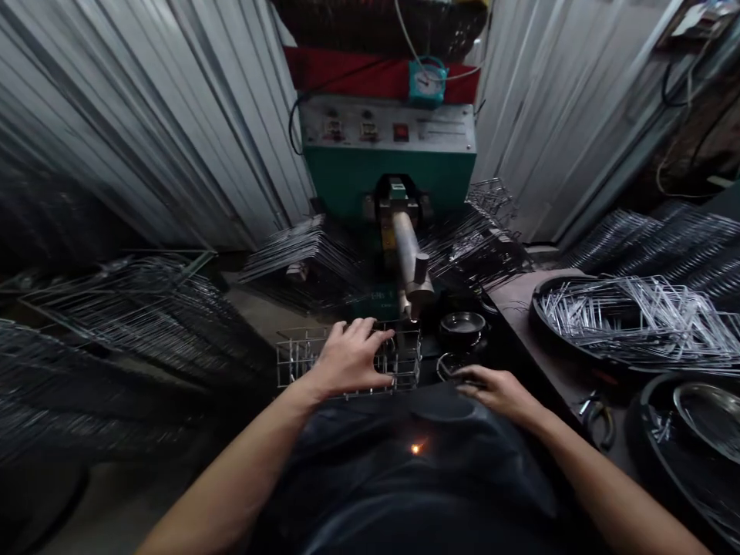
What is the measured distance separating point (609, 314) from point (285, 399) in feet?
2.801

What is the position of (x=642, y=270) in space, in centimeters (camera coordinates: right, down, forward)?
(141.5, -5.1, 99.3)

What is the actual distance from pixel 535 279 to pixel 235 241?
1548 millimetres

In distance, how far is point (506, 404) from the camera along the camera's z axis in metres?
0.272

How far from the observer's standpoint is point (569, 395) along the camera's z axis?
0.468 m

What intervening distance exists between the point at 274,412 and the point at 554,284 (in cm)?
83.1

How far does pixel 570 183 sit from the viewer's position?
45.51 inches

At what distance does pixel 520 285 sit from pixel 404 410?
63.2 cm

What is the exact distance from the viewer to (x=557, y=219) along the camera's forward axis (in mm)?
1370

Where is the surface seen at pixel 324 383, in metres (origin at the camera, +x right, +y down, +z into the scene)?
(-0.051, 0.170, 0.314)

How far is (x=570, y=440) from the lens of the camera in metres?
0.236

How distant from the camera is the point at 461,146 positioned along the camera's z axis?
1.614 feet

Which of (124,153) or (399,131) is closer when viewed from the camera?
(399,131)

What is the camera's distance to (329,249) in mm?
537

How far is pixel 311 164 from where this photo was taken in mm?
549

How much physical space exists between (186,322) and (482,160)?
135.3cm

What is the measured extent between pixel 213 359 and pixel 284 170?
984 mm

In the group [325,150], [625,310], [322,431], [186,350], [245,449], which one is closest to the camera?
[245,449]

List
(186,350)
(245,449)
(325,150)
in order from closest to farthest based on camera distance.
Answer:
(245,449), (325,150), (186,350)

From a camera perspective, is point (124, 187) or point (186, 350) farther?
point (124, 187)

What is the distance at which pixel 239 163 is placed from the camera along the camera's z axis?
1.125m

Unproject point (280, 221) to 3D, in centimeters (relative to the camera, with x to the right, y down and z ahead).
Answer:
(-43.5, -38.0, 141.0)

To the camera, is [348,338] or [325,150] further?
[325,150]
